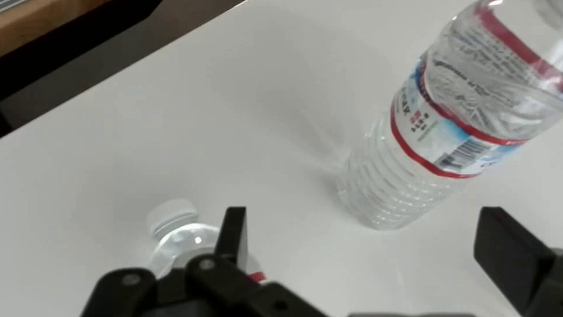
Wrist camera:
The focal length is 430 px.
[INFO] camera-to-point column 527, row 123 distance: 177 millimeters
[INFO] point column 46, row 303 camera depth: 245 millimeters
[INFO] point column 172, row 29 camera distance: 1334 millimeters
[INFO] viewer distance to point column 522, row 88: 170 millimeters
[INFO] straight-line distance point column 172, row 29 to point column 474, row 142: 1281 millimeters
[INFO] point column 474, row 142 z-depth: 189 millimeters
